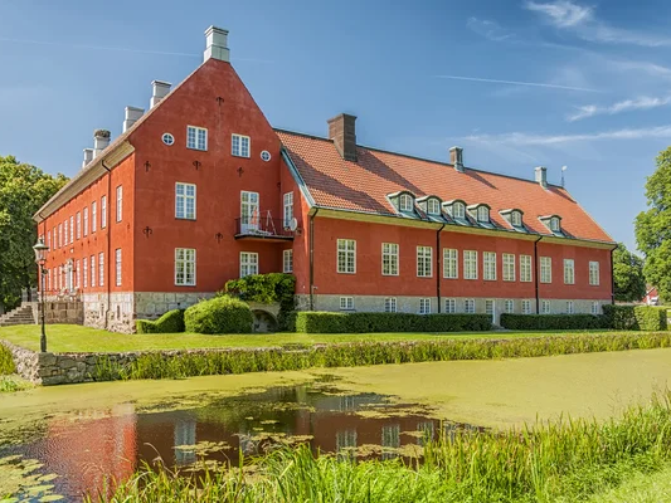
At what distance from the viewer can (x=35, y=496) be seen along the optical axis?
583cm

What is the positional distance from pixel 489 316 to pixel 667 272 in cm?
1972

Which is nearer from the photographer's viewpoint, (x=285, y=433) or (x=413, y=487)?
(x=413, y=487)

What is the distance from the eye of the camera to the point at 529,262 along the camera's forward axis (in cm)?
3135

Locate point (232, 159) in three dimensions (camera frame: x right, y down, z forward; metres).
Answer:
(-4.12, -3.69, 23.87)

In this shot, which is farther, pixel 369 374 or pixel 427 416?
pixel 369 374

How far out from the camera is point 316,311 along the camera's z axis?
2256 cm

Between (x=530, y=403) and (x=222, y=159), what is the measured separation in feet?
54.2

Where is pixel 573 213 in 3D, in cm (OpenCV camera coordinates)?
(1435, -232, 3629)

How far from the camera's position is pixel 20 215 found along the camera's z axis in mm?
38620

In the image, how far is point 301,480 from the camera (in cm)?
478

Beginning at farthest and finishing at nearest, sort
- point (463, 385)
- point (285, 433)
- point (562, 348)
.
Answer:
point (562, 348) → point (463, 385) → point (285, 433)

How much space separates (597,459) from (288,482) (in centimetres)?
357

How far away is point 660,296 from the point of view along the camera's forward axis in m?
40.4

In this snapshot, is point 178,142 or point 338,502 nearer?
point 338,502

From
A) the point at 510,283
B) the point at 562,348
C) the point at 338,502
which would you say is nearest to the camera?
the point at 338,502

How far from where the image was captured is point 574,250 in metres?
33.6

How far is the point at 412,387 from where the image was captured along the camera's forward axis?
40.5 ft

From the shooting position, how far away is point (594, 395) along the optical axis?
11383 mm

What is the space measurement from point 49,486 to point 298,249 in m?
17.6

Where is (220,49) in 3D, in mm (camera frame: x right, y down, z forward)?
(-4587, -8089, 23941)

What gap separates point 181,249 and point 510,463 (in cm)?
1851

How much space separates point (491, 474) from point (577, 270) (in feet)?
100
